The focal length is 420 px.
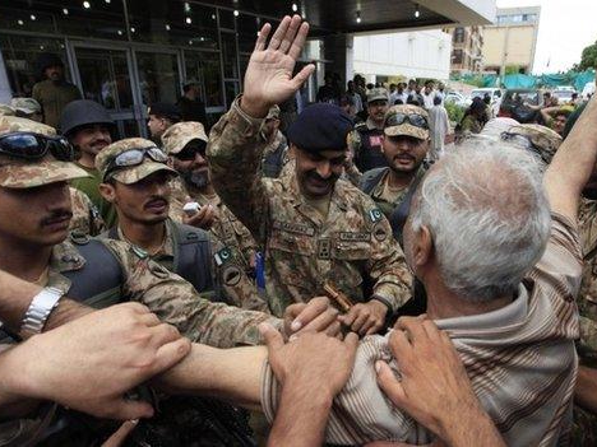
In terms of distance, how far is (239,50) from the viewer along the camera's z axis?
12.0 m

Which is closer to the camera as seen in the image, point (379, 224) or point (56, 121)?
point (379, 224)

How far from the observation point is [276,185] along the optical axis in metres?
2.68

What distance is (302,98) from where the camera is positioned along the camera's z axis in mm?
13835

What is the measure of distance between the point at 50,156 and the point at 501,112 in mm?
14146

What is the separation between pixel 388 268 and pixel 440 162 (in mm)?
1423

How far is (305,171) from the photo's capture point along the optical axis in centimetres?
252

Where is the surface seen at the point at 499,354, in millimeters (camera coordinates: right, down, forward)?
(539, 352, 1108)

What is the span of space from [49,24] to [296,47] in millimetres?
7551

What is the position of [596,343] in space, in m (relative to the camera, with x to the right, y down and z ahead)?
(1.31, 0.53, 1.81)

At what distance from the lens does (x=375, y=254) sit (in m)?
2.58

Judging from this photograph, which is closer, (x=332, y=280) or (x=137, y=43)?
(x=332, y=280)

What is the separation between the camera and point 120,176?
2.46 meters

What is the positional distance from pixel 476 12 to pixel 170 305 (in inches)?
538

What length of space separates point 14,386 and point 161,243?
5.29ft

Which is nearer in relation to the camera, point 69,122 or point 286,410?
point 286,410

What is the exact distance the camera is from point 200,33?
425 inches

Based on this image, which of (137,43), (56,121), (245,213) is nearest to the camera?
(245,213)

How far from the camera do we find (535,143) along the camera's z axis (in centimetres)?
338

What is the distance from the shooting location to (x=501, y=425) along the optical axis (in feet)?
3.86

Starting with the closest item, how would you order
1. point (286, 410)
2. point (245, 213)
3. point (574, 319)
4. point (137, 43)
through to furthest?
1. point (286, 410)
2. point (574, 319)
3. point (245, 213)
4. point (137, 43)

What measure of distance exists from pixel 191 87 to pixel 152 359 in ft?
22.4

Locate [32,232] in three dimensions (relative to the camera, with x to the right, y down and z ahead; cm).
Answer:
(-106, 4, 168)
